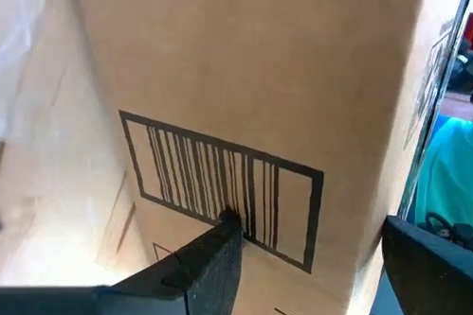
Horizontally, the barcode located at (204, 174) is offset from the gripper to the left.
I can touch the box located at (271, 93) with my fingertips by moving 1.1cm to the left, 4.8cm up and 2.0cm back.
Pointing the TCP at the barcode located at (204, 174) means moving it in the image up.
